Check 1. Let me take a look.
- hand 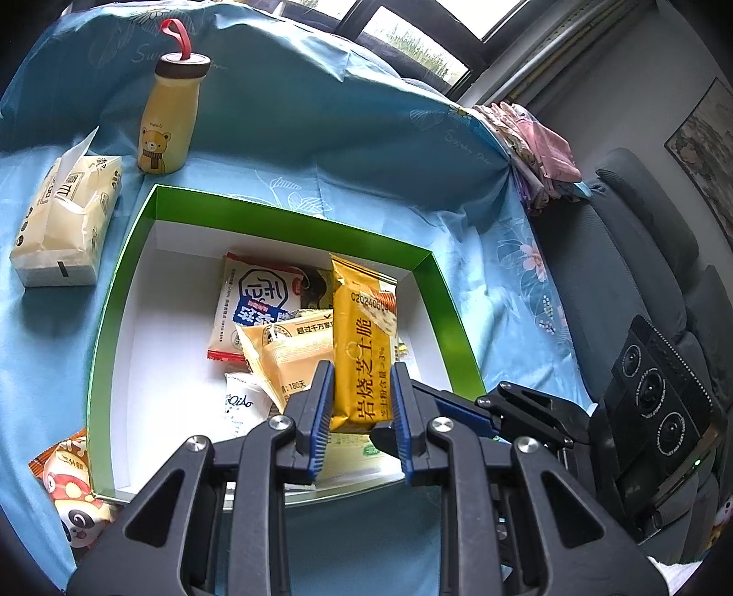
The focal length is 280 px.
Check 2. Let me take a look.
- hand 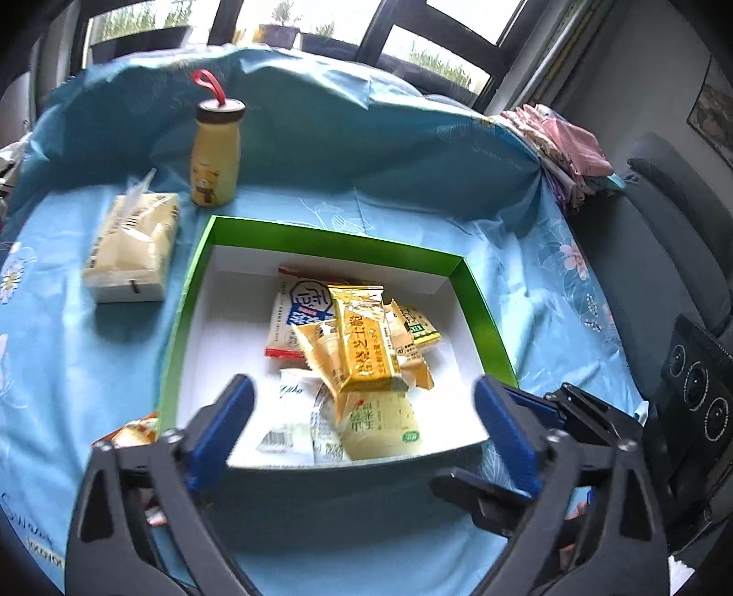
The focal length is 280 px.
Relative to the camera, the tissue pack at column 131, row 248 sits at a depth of 17.9 centimeters.
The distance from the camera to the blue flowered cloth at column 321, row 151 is 40.9 centimeters.
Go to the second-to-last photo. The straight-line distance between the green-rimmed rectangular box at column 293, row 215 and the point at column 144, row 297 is 14.0 centimeters.
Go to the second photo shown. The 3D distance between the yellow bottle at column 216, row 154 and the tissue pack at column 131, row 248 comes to 16.2 centimeters.
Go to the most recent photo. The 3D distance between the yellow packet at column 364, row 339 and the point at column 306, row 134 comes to 37.0 centimeters.
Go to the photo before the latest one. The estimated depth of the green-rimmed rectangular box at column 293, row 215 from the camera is 21.2 centimeters.
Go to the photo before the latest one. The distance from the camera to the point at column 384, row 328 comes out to 13.8 centimeters.
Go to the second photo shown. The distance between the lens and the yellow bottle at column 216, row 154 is 27.1 centimeters.
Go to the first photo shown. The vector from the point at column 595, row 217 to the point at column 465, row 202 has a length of 56.6 centimeters.
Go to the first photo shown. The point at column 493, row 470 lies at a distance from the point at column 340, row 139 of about 45.7 centimeters.
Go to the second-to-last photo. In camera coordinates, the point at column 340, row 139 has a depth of 39.4 centimeters.
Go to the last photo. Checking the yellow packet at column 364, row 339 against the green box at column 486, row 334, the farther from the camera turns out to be the green box.
